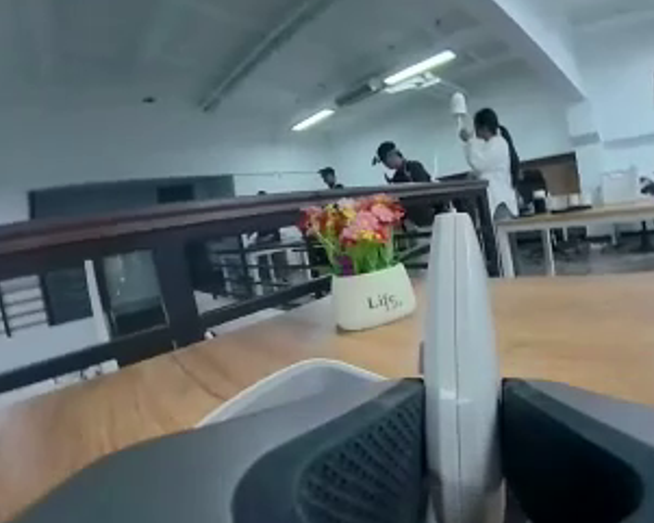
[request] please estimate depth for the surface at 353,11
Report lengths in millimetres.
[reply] 3525 millimetres
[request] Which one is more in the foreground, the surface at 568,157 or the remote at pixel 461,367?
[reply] The remote at pixel 461,367
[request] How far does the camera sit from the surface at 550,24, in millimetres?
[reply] 2460 millimetres
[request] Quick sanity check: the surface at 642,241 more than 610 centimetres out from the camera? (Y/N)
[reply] N
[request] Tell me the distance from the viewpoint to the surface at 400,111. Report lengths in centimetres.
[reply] 548.0 centimetres
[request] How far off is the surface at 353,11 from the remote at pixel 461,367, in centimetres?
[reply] 463.4 centimetres
